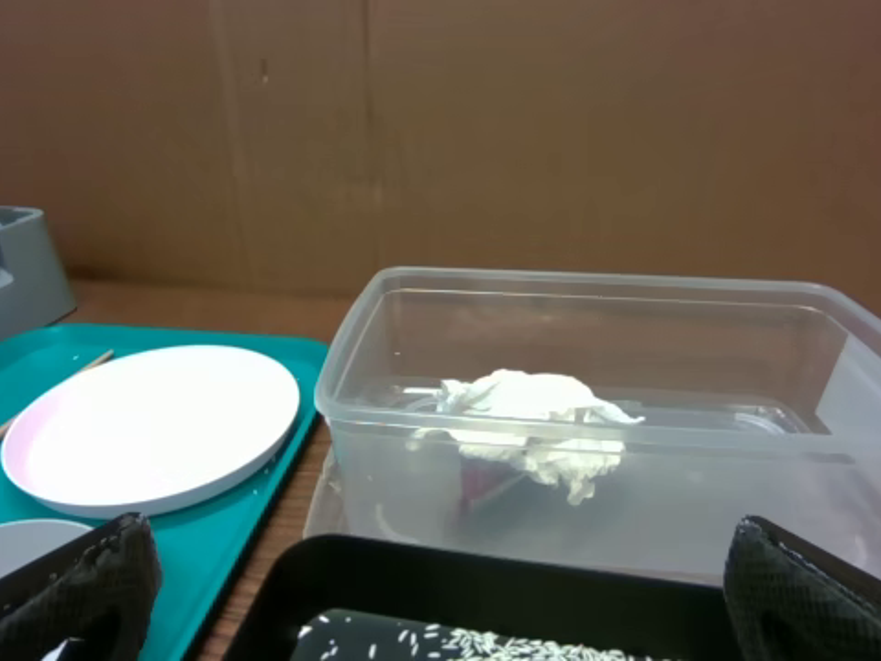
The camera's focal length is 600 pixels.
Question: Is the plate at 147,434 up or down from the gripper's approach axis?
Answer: To aim directly at the plate at 147,434, the end effector must shift, in its own frame, down.

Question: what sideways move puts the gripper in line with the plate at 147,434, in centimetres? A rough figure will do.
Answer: The lateral shift required before the jaws line up with the plate at 147,434 is 20 centimetres left.

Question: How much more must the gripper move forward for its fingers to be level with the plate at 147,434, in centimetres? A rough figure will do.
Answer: Along where the gripper points, the separation between its tips and the plate at 147,434 is 27 centimetres.

